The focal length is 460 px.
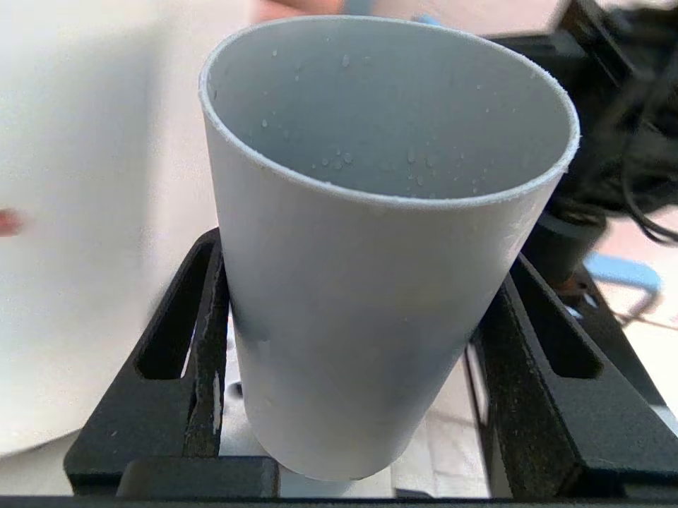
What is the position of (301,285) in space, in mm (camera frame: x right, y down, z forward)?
(-7, 5, 80)

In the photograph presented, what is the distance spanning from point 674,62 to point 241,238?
324 millimetres

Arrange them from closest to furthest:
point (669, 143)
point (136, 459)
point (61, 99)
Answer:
point (136, 459)
point (61, 99)
point (669, 143)

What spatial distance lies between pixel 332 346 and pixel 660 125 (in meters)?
0.344

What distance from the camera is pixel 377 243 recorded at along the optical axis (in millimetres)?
70

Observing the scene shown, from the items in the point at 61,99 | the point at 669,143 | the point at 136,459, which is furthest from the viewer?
the point at 669,143

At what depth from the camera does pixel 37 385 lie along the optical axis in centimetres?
15.9

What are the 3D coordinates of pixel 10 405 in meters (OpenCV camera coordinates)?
(-0.122, 0.057, 0.161)

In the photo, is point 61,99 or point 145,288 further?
point 145,288

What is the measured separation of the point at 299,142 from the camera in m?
0.126

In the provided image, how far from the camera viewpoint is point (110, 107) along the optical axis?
0.355 feet

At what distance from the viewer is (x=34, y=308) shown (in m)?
0.134

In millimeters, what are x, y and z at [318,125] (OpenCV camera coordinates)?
(-6, -35, 126)

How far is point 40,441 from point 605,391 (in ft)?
0.689

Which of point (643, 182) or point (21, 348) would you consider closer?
point (21, 348)

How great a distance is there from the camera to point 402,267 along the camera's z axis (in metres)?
0.073

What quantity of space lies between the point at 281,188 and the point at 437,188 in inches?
2.75

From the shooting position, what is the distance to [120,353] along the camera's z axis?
0.567ft

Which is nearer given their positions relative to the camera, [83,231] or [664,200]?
[83,231]

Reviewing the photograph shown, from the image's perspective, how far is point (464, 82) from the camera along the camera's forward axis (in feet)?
0.376

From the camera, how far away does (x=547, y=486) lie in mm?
77

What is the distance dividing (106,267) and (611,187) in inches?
14.34
